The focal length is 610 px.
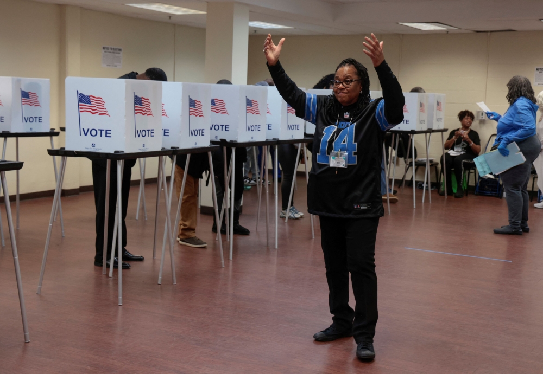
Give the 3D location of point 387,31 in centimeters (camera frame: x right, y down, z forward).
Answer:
(178, -239, 933)

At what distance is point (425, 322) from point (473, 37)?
6.82 meters

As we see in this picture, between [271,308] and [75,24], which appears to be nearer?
[271,308]

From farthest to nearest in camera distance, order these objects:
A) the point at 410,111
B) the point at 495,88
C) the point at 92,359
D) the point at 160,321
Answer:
the point at 495,88 → the point at 410,111 → the point at 160,321 → the point at 92,359

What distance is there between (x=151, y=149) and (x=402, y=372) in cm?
199

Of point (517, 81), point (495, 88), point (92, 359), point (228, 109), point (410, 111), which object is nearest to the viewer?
point (92, 359)

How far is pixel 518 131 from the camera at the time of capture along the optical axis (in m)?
6.11

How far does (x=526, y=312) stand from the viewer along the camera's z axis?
381cm

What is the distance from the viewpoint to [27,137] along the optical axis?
23.9ft

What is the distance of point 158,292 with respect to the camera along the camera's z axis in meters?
3.95

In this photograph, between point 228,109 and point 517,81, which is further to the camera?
point 517,81

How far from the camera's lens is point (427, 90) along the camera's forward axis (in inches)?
381

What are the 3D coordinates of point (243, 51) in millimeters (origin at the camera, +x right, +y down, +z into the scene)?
(-306, -1487, 6668)

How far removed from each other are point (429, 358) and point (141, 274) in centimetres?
218

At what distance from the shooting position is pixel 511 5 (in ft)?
23.8

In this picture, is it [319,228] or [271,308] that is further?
[319,228]

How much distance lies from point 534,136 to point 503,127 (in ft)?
1.06

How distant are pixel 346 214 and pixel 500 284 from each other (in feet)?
6.73

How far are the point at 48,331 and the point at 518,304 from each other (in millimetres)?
2890

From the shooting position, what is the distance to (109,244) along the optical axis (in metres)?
4.56

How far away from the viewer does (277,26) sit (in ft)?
30.1

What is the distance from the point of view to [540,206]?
798 centimetres

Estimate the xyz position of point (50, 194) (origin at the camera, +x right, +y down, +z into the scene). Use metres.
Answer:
(-2.79, 0.09, 7.70)
